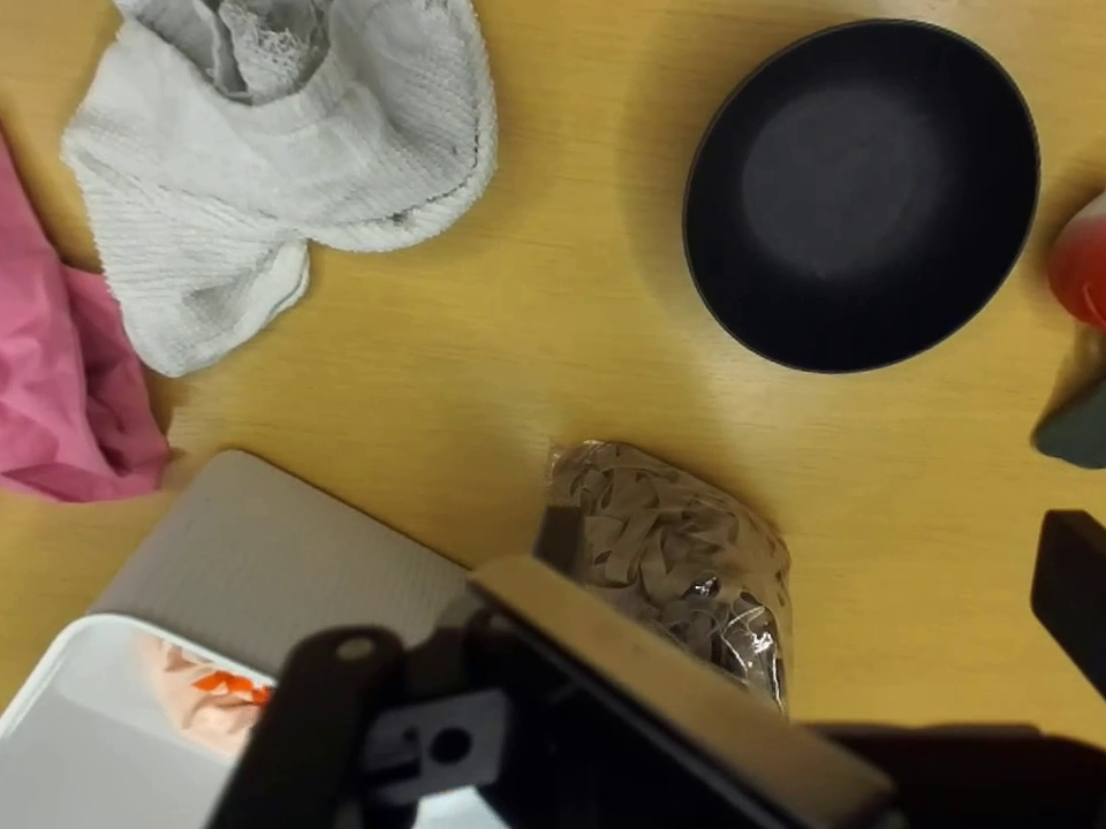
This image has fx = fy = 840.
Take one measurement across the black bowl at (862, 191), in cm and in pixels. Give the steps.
Physical size ≈ 16.8 cm
Edge pixels: (687, 195), (1036, 195)
Size in pixels = 1036 − 687 = 349 px
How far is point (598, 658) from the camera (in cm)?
9.5
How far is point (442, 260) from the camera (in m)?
0.468
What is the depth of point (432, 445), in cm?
52.9
